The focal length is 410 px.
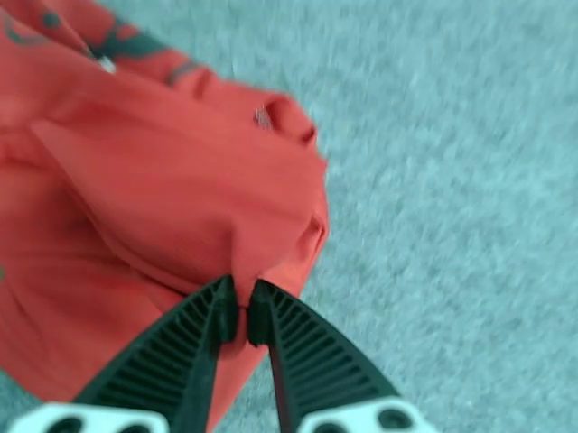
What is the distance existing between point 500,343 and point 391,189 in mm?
92

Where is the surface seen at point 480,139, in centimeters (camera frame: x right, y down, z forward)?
(10.9, -4.0, 22.7)

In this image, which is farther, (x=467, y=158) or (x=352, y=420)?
(x=467, y=158)

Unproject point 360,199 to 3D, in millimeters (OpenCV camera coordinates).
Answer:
(40, -6, 212)

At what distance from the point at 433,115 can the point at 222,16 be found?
12.9cm

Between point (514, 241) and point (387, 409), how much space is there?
0.568ft

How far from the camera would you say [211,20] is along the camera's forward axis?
0.227 m

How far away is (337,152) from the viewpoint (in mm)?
216

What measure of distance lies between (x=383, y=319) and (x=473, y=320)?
0.150 ft

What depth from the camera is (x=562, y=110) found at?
238 mm

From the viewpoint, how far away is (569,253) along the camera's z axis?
21.7 centimetres

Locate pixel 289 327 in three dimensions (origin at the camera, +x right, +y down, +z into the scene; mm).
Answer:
(1, 29, 104)

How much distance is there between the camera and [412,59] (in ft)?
0.771

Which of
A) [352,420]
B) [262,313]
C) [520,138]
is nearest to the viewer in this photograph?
[352,420]

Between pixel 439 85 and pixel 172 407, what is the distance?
0.217 m

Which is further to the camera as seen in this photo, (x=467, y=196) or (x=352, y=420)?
(x=467, y=196)

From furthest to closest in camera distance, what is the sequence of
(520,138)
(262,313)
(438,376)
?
1. (520,138)
2. (438,376)
3. (262,313)

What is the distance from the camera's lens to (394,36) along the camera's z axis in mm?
238

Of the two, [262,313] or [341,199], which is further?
[341,199]

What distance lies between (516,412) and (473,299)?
56mm

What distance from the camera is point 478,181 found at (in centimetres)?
22.1

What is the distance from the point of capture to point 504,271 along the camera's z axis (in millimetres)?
211

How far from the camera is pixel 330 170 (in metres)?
0.214
